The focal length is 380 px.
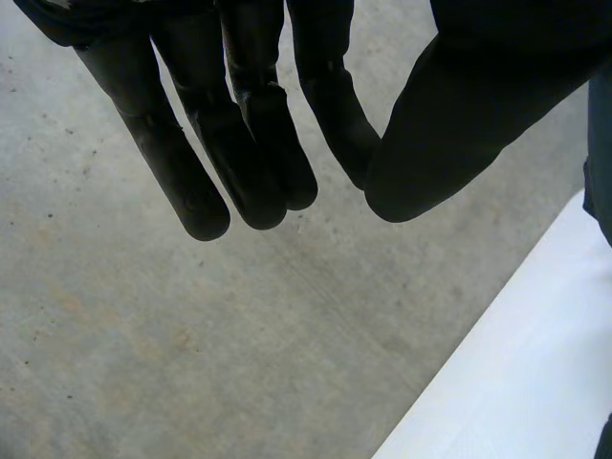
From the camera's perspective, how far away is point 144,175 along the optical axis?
0.74m

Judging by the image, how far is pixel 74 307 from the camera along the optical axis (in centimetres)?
66.5

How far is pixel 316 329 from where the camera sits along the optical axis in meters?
0.74

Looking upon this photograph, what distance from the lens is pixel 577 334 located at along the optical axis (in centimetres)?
54.3

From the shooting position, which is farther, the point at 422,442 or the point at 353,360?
the point at 353,360

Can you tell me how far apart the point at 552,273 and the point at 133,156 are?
0.86 m

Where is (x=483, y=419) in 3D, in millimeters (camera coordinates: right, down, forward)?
(262, 277, 553)

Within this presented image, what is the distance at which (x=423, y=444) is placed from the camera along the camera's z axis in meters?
0.62

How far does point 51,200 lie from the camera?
27.42 inches

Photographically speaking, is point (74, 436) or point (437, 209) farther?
point (437, 209)

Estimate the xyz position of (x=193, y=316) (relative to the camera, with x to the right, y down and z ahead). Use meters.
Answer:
(-0.212, 0.158, 0.702)

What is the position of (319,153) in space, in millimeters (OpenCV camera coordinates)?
(28, -174, 824)

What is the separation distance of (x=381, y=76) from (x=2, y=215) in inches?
33.00

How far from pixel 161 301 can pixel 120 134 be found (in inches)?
13.62

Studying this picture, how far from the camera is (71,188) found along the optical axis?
0.71 metres

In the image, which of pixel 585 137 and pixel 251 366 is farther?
pixel 585 137

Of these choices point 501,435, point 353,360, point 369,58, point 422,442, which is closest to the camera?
point 501,435

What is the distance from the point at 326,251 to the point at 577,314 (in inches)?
17.26

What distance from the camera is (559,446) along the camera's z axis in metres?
0.43

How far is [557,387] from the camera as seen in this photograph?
49.4cm

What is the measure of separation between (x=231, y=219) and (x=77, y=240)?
284 millimetres

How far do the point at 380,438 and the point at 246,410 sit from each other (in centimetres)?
26.4

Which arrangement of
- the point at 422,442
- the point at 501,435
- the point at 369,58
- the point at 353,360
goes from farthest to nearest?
the point at 369,58 → the point at 353,360 → the point at 422,442 → the point at 501,435
